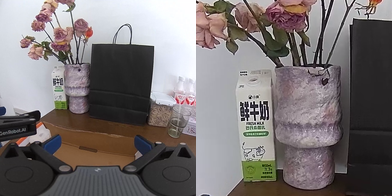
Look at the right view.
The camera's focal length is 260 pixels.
Question: need width of the milk carton seen at (255, 128)
Answer: about 7.2 cm

Question: How long do you think the milk carton seen at (255, 128) is?
Answer: about 23.6 cm

